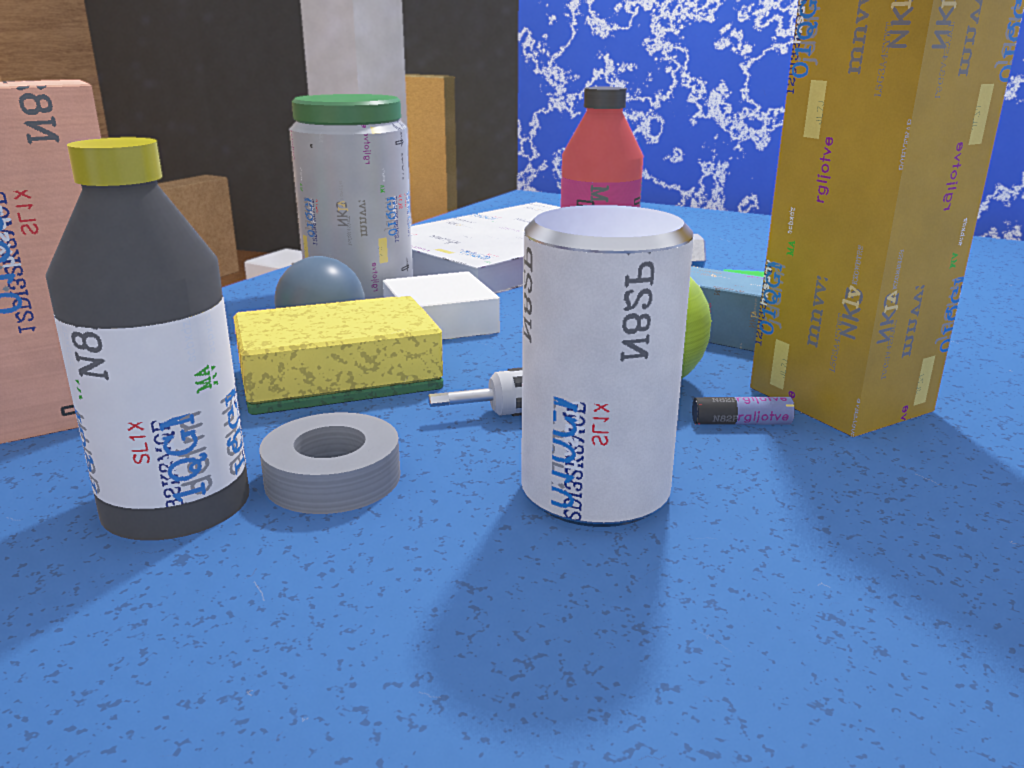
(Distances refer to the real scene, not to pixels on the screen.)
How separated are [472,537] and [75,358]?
166mm

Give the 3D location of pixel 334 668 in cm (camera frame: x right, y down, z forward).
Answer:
(-5.7, 9.2, 27.1)

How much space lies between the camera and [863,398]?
0.417m

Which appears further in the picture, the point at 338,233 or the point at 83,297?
the point at 338,233

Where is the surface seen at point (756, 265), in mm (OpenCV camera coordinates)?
(213, -103, 731)

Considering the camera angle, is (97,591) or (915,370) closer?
(97,591)

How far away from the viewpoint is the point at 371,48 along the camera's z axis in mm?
2601

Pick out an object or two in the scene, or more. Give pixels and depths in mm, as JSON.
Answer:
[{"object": "jar", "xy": [353, 184], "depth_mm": 568}]

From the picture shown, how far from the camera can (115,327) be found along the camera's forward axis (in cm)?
30.3

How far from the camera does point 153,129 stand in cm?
409.0

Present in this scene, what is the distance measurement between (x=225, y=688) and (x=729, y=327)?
383 millimetres

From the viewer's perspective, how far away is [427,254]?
66.8cm

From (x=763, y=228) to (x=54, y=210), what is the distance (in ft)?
2.210

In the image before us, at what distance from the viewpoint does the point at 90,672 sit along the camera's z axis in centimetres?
26.9

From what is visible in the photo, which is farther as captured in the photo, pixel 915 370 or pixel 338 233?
pixel 338 233

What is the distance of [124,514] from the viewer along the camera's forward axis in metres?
0.335

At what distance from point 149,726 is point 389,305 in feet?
0.977

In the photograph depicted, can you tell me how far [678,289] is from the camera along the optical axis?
316 mm
